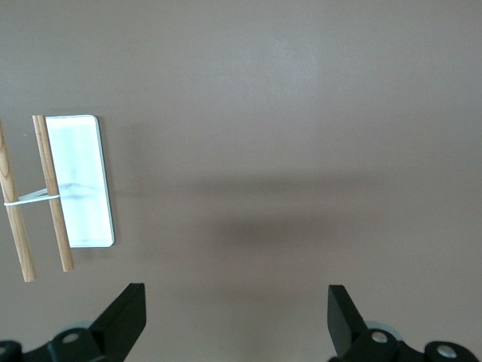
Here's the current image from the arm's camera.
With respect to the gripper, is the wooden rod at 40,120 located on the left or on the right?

Left.

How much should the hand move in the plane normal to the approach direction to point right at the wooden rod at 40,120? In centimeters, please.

The gripper should go 29.2 cm left and 11.3 cm up.

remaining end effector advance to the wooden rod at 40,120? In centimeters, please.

27.2 cm from the fingertips.

